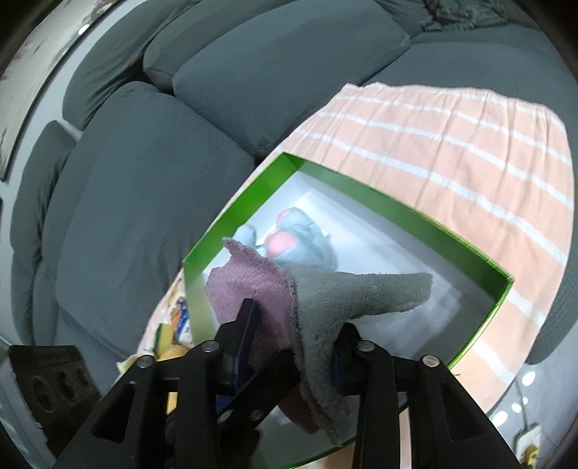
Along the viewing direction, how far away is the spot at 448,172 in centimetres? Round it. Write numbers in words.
seventeen centimetres

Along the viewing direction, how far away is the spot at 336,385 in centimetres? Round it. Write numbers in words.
seven centimetres

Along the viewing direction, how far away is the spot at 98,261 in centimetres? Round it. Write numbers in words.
thirty-eight centimetres

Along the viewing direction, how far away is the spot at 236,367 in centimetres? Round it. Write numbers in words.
seven centimetres

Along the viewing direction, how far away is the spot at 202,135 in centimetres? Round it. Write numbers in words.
forty centimetres

